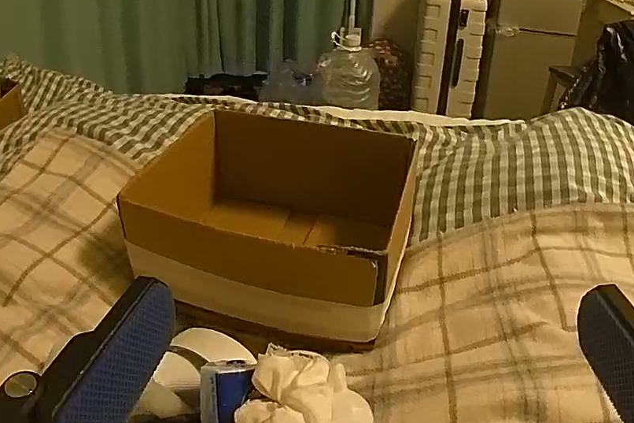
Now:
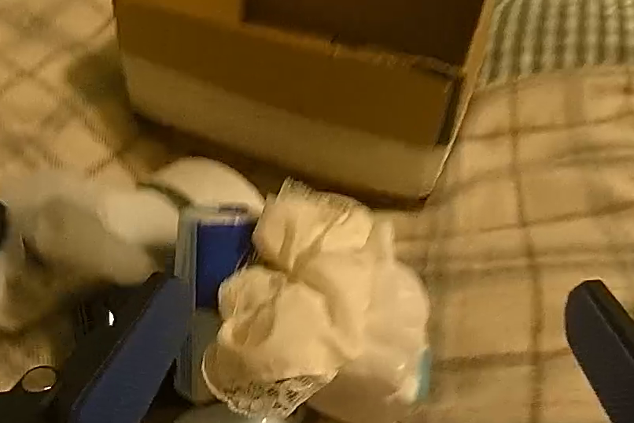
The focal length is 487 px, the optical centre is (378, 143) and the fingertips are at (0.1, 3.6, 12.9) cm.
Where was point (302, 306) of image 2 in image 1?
[290, 419]
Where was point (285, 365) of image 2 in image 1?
out of view
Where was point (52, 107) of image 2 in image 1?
[73, 284]
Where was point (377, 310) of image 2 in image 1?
[338, 420]
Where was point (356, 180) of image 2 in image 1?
[318, 334]
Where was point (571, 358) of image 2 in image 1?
out of view
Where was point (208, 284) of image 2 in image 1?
[226, 412]
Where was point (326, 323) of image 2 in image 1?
out of view
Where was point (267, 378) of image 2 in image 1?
out of view
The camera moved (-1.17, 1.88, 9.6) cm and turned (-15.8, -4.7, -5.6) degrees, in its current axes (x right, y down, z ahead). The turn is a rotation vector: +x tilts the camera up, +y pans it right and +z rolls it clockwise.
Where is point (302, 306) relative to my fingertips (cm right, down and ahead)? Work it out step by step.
Same point in image 1: (290, 419)
Lens distortion: too large to triangulate
Estimated depth ≈ 14.2 cm
Right of the camera ≈ -2.3 cm
Down from the camera ≈ 5.0 cm
Offset = (right, down, depth) - fingertips = (-2.3, 5.0, 14.2) - (0.1, 3.6, 12.9) = (-2.4, 1.4, 1.3) cm
Would closing now pinch that exact spot? maybe
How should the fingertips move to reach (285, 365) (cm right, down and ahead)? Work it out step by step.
Same point in image 1: out of view, so can't triangulate
Estimated depth ≈ 12.3 cm
Right of the camera ≈ -2.6 cm
Down from the camera ≈ 6.2 cm
Offset = (right, down, depth) - fingertips = (-2.6, 6.2, 12.3) - (0.1, 3.6, 12.9) = (-2.7, 2.6, -0.6) cm
Would closing now pinch that exact spot? no
